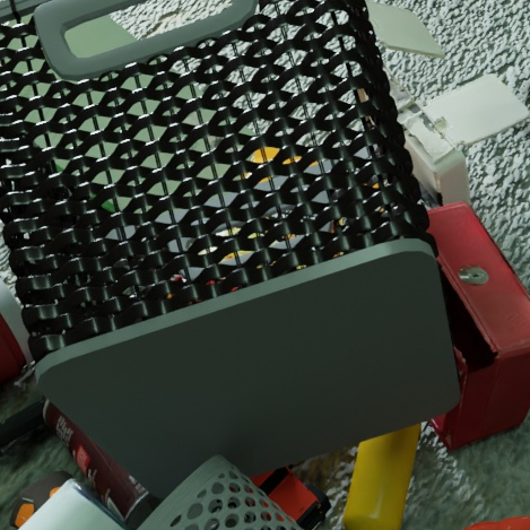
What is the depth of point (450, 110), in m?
0.859
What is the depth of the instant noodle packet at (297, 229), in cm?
91.7
